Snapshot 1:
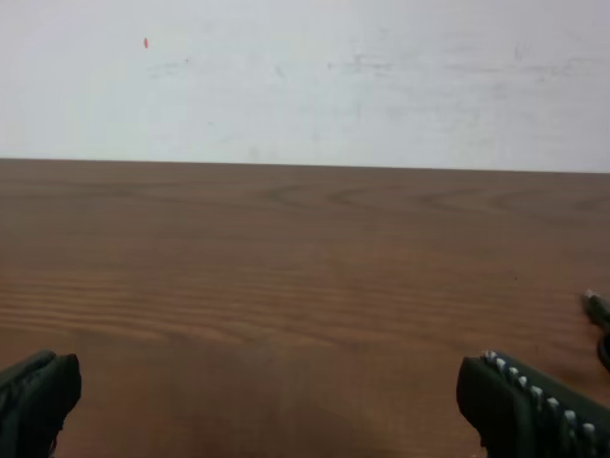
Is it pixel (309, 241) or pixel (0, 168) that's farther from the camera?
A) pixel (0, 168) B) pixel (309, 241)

A

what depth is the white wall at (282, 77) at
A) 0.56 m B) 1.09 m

A

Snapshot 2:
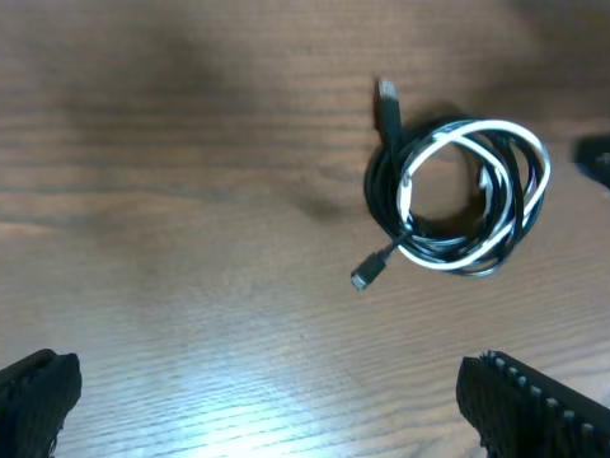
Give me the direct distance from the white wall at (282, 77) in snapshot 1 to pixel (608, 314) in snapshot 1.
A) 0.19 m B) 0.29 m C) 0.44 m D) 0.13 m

C

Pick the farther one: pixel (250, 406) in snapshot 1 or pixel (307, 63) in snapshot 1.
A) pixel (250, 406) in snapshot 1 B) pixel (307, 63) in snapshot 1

B

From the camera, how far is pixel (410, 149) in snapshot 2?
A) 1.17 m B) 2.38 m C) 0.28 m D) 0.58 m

C

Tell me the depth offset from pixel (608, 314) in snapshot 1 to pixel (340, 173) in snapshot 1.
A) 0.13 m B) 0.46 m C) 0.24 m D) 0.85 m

C

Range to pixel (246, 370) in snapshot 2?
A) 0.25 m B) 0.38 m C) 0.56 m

A

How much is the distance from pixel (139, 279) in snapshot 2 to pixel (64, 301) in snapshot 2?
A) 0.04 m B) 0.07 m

A

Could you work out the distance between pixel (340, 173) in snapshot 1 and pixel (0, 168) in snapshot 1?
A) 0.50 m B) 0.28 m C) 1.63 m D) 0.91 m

A

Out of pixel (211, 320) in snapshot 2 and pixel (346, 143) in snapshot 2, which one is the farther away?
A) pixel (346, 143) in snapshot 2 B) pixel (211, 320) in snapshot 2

A

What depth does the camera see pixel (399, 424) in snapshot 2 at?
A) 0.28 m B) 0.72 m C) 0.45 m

A

